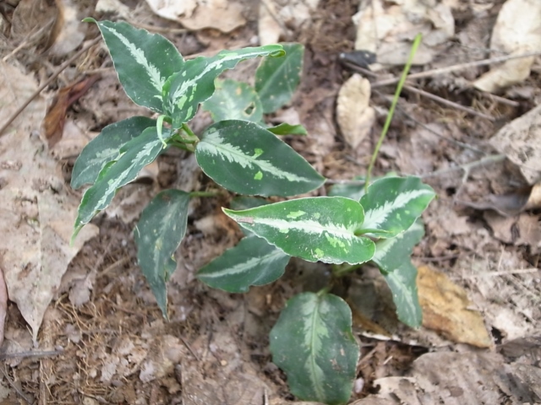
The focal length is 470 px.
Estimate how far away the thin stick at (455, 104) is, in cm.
30.6
